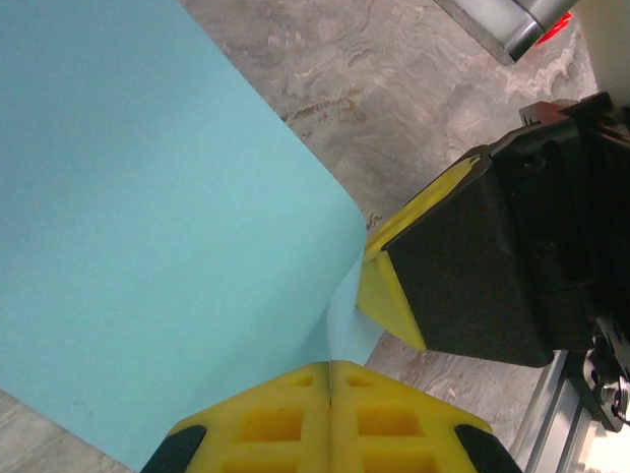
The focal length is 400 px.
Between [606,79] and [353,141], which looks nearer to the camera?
[606,79]

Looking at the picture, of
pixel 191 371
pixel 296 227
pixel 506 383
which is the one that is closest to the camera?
pixel 191 371

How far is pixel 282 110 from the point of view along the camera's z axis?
14.8cm

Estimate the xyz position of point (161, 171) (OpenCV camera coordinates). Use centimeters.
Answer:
(-4.7, -2.0, 12.2)

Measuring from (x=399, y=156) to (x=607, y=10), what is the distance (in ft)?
0.315

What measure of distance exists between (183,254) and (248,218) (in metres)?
0.025

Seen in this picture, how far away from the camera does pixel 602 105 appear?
10.2 cm

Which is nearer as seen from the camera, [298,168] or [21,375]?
[21,375]

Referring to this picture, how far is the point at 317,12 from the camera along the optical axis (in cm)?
16.0

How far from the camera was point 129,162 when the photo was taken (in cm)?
11.7

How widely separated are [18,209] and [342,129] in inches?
4.41

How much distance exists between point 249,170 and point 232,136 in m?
0.013

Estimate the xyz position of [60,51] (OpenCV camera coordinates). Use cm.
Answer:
(-7.0, -5.1, 11.0)

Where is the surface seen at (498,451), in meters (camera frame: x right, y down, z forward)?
(0.026, 0.031, 0.056)

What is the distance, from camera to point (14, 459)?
0.097m

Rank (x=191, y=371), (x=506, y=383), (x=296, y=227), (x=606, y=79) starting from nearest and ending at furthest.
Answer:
(x=606, y=79) < (x=191, y=371) < (x=296, y=227) < (x=506, y=383)

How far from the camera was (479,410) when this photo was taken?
0.196 m

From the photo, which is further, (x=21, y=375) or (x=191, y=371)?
(x=191, y=371)

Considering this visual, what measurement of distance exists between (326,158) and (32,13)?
0.324ft

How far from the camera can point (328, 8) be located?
16.4 centimetres

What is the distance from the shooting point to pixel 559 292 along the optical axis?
107mm

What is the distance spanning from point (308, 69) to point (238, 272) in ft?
0.274

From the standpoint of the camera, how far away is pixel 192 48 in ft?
0.428
